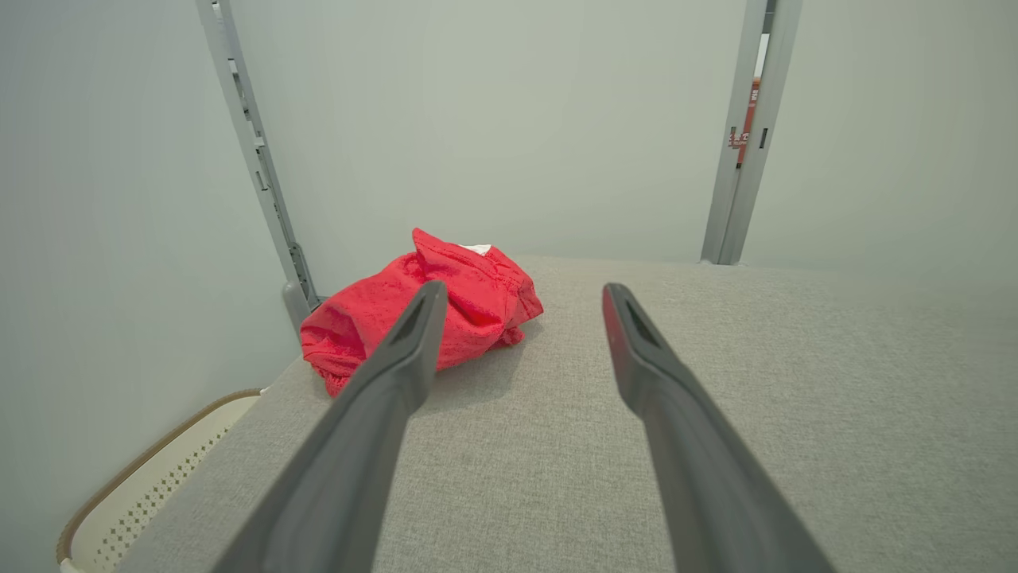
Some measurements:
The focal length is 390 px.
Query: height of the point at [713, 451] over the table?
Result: It's 7.1 in up.
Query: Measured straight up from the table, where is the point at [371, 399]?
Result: It's 7.4 in up.
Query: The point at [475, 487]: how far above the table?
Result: Its height is 0.0 in.
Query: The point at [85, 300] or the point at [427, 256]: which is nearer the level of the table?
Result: It's the point at [85, 300].
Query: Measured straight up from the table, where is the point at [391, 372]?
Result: It's 7.4 in up.
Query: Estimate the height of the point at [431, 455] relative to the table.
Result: It's 0.0 in up.
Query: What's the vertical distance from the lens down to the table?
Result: It's 9.5 in up.
